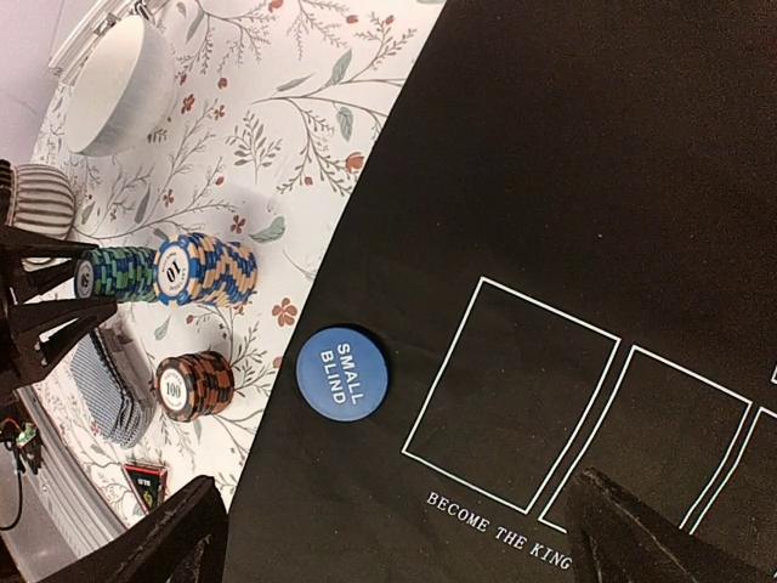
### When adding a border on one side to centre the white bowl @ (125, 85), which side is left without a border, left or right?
right

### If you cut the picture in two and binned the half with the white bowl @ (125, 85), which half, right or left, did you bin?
left

